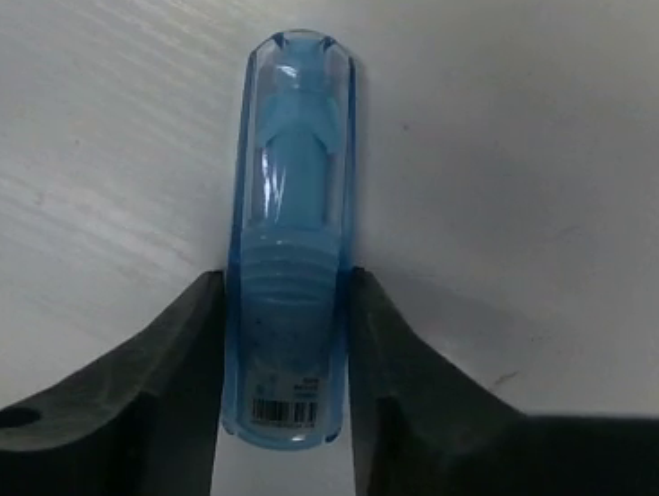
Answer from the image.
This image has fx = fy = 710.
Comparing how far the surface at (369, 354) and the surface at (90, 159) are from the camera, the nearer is the surface at (369, 354).
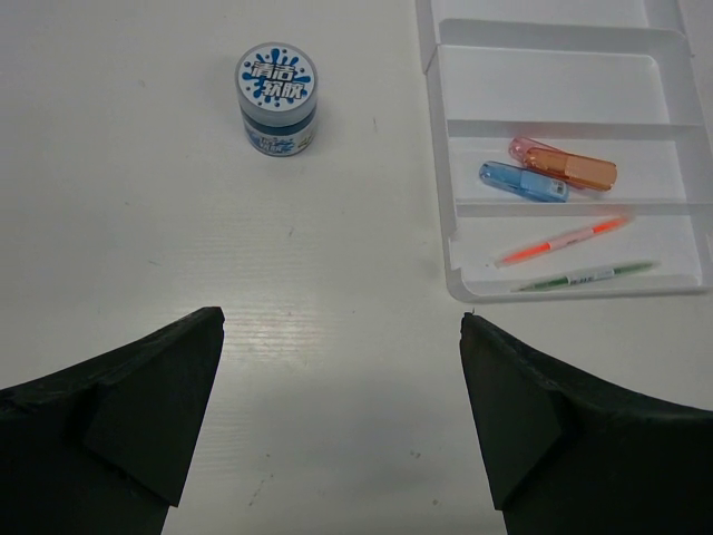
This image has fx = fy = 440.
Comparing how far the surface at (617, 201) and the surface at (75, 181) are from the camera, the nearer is the surface at (75, 181).
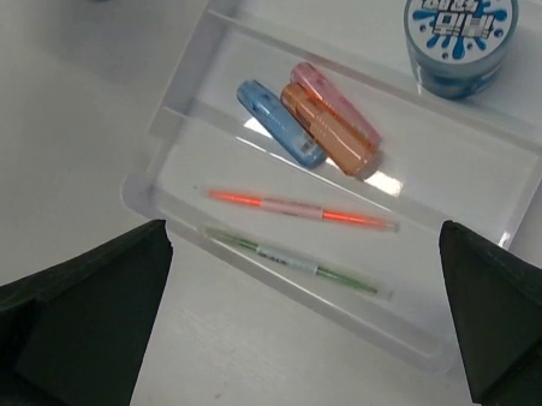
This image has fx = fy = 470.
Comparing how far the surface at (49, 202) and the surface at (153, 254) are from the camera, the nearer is the surface at (153, 254).
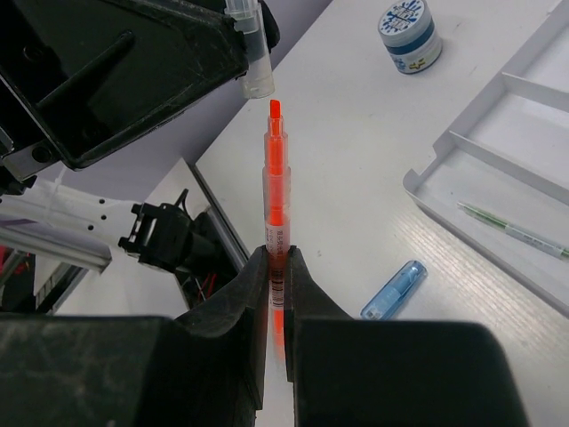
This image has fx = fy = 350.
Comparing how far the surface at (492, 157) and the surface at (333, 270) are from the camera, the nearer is the surface at (492, 157).
